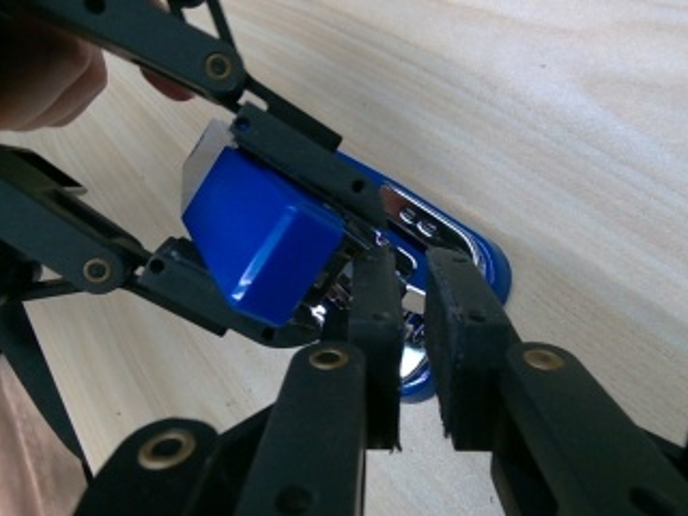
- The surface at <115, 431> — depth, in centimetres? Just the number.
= 21.2
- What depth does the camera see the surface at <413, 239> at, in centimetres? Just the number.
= 13.1
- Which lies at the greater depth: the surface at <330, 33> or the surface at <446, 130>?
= surface at <330, 33>
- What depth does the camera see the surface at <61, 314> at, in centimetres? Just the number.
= 25.8
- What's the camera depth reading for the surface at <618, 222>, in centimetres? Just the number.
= 12.6
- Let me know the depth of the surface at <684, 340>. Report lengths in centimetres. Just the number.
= 11.1
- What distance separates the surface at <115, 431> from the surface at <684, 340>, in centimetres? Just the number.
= 21.9
